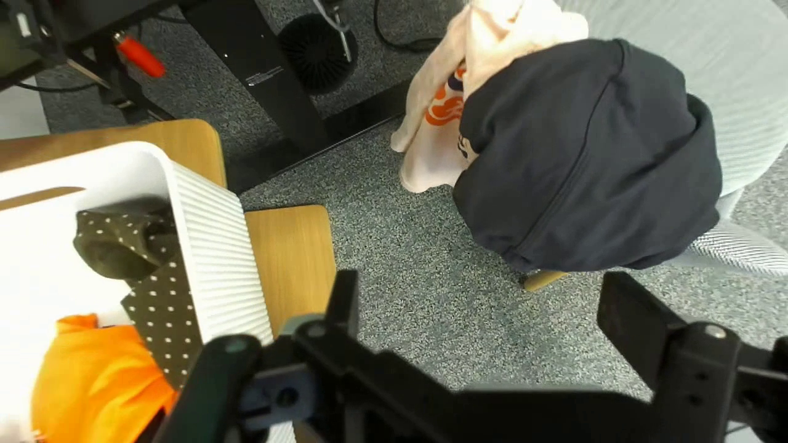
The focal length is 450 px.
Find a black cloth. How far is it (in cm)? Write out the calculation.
Position in the image: (589, 186)
Endpoints: (479, 155), (716, 155)
Apparent size = 716 - 479 = 237 px
True size ≈ 15.3 cm
Distance from the camera = focal length * true size / apparent size = 450 * 15.3 / 237 = 29.1 cm
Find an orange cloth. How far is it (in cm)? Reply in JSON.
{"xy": [102, 389], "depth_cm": 38.6}
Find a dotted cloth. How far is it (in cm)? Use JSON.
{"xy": [127, 247], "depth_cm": 39.6}
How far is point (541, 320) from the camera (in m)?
1.093
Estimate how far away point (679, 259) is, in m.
0.347
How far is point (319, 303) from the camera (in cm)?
110.1
